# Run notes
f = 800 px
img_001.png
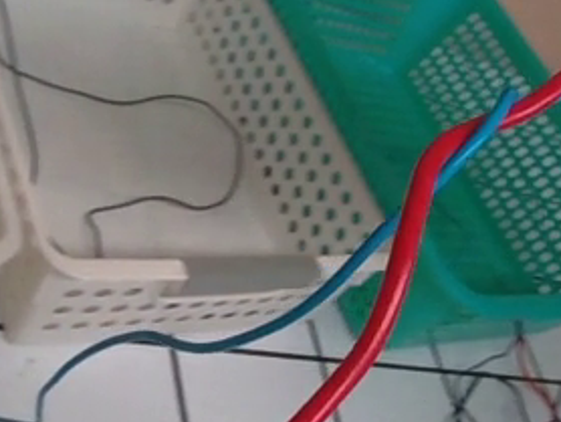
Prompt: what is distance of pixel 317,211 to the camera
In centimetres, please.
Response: Around 49.3 centimetres.

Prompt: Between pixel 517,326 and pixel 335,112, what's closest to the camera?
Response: Pixel 335,112.

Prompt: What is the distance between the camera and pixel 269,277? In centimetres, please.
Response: Around 38.6 centimetres.

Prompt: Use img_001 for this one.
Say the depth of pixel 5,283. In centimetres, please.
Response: Around 36.5 centimetres.

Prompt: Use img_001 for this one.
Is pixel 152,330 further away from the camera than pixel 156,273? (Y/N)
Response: Y.

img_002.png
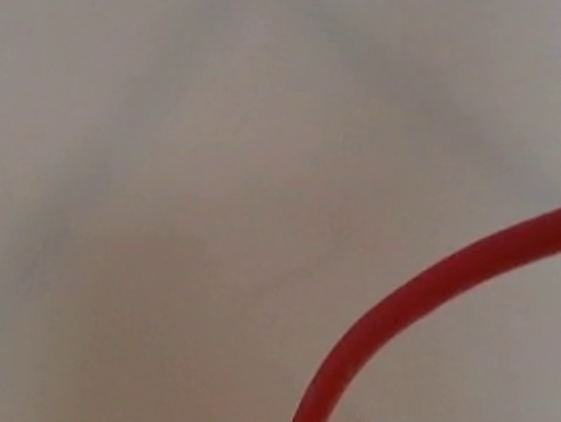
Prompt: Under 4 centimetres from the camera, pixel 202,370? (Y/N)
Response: N.

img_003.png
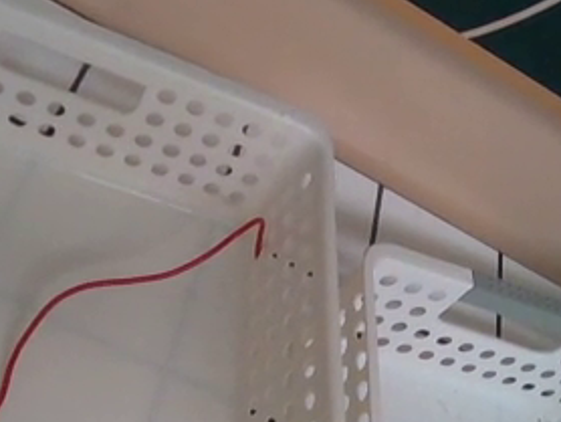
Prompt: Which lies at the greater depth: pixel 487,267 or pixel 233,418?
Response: Pixel 487,267.

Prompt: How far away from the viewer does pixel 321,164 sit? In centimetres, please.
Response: Around 38.9 centimetres.

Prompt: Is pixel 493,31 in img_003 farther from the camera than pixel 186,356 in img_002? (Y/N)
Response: Y.

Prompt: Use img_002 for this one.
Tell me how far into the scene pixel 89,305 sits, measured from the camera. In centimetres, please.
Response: Around 8.9 centimetres.

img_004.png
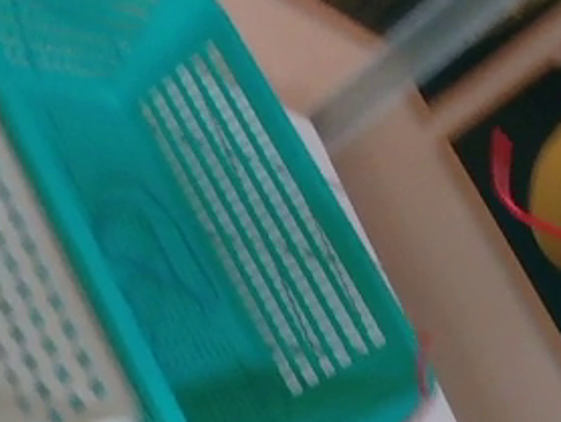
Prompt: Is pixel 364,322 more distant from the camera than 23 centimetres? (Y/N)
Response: Y.

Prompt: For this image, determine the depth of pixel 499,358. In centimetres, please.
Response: Around 80.7 centimetres.

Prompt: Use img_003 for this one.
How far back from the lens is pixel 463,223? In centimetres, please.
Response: Around 55.1 centimetres.

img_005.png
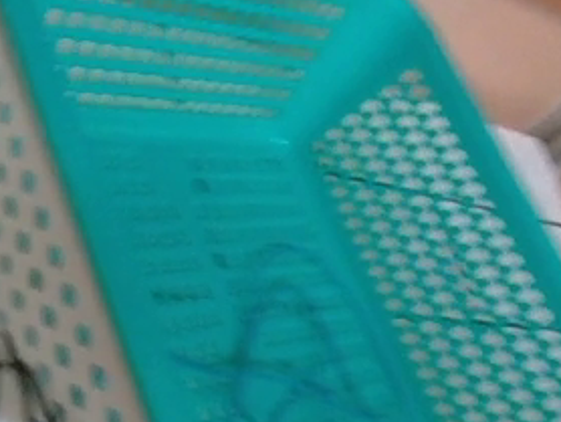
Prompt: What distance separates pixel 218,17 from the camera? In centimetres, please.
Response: Around 39.7 centimetres.

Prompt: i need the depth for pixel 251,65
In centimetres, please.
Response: Around 43.8 centimetres.

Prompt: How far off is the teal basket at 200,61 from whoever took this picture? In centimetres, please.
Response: Around 41.4 centimetres.

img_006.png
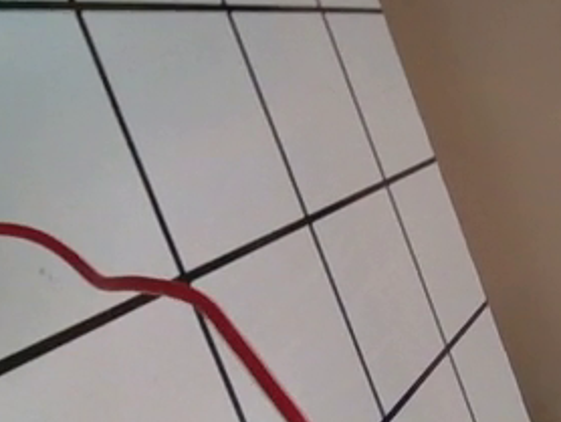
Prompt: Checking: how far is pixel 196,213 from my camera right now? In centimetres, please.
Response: Around 29.6 centimetres.

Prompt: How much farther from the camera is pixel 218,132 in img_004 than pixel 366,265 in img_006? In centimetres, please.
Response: 19.6 centimetres.

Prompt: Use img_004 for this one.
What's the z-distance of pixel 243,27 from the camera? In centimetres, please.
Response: Around 77.7 centimetres.

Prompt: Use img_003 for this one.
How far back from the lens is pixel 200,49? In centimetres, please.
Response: Around 49.1 centimetres.

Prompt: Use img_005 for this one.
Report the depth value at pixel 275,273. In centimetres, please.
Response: Around 42.5 centimetres.

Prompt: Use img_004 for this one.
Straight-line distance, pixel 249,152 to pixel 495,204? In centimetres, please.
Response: Around 35.3 centimetres.

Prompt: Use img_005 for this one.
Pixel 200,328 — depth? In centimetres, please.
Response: Around 37.3 centimetres.

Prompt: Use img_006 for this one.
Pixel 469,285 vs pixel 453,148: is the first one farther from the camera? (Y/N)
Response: N.

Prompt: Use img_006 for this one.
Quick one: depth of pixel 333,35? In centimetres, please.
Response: Around 45.2 centimetres.

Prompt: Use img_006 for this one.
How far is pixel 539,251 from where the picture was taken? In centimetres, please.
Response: Around 58.0 centimetres.

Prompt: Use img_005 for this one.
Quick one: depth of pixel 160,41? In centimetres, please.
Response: Around 38.9 centimetres.

